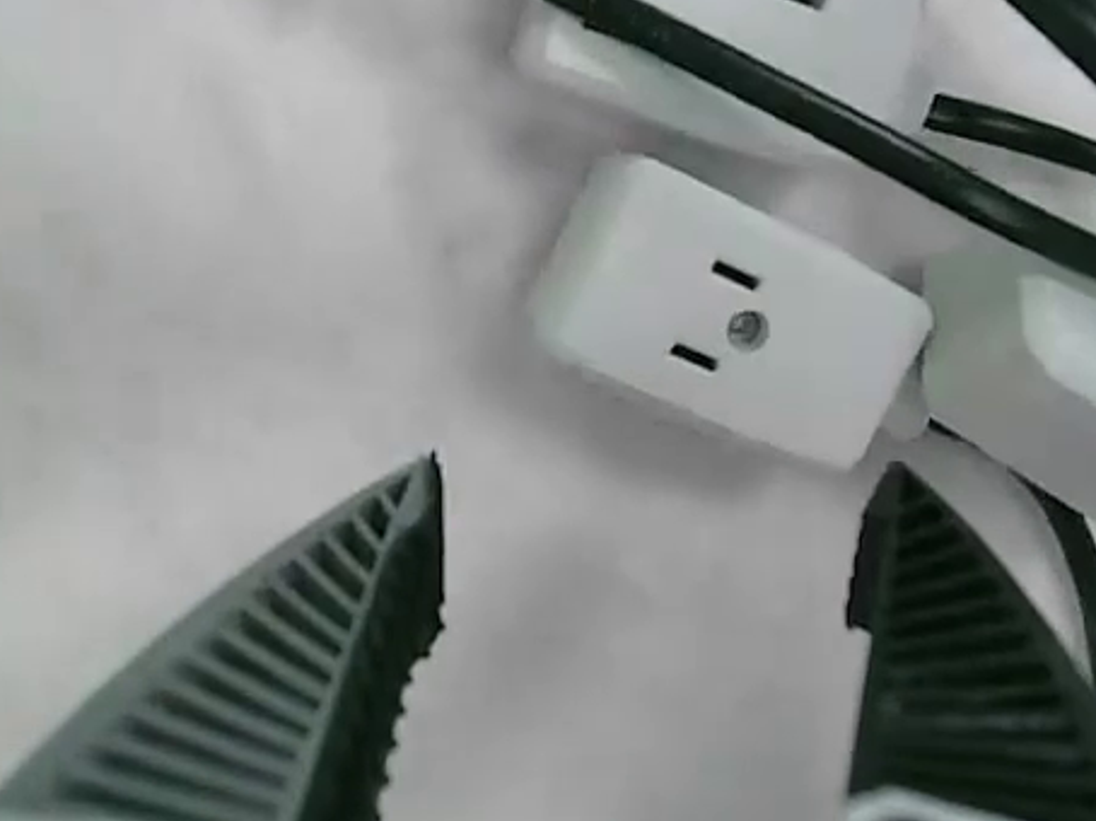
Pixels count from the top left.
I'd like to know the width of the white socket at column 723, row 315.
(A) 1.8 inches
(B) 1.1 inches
B
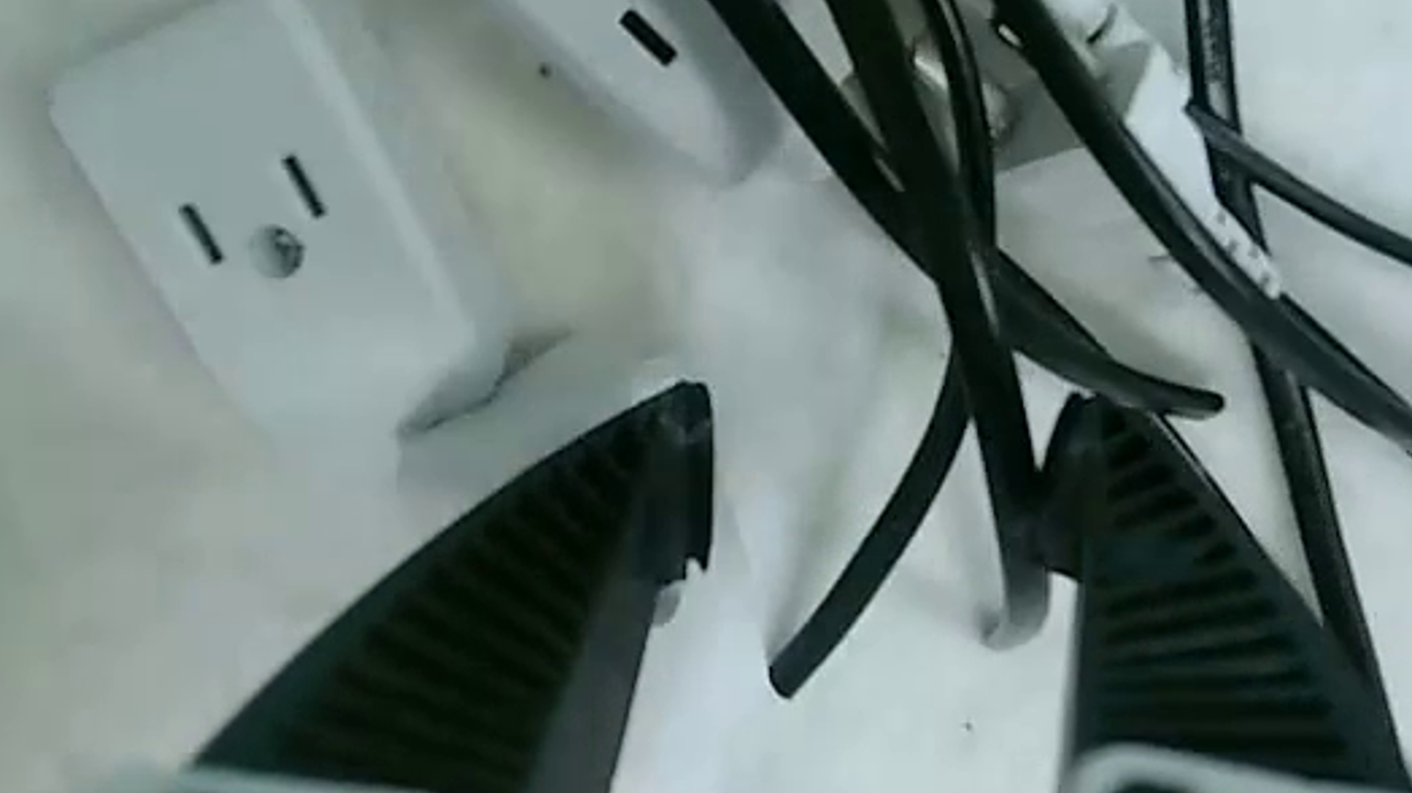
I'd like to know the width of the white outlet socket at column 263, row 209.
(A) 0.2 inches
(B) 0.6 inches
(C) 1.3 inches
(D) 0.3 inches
C
